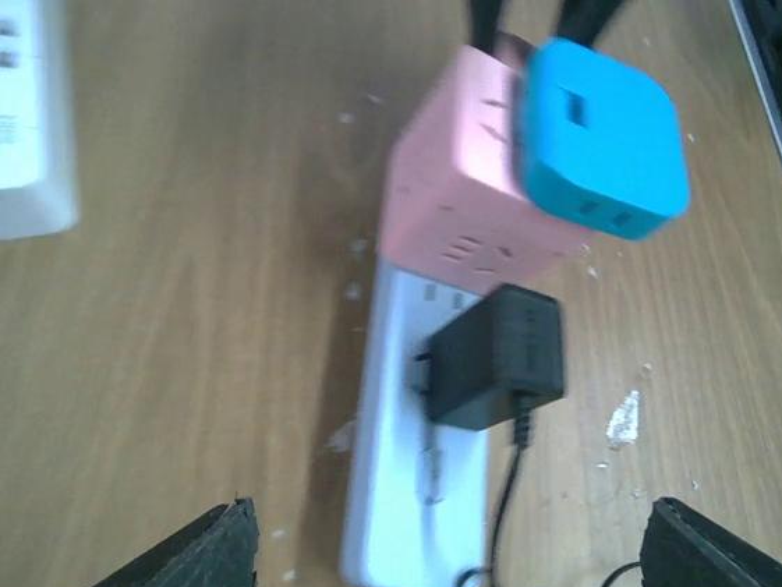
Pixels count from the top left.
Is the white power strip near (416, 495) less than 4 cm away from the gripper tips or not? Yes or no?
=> no
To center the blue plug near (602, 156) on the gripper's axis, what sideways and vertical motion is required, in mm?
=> 48 mm to the right, 51 mm up
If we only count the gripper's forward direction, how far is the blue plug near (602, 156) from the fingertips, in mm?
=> 104 mm
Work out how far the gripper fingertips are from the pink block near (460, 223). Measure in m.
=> 0.11 m
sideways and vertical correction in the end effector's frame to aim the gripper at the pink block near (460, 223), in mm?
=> 5 mm to the right, 29 mm up
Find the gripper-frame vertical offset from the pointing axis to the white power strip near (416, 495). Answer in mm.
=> 53 mm down
